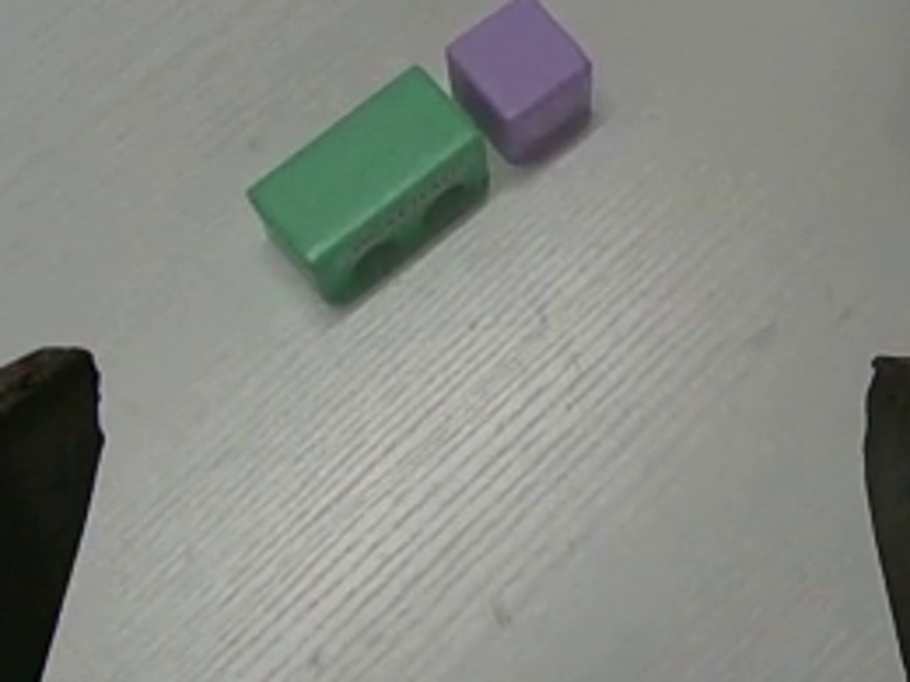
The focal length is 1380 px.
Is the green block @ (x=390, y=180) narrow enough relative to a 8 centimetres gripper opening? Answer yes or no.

Yes.

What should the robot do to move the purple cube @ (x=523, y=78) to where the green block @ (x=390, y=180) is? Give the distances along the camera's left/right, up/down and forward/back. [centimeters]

left 3.5, down 2.8 and back 0.8

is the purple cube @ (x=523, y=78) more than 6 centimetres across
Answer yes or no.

No.

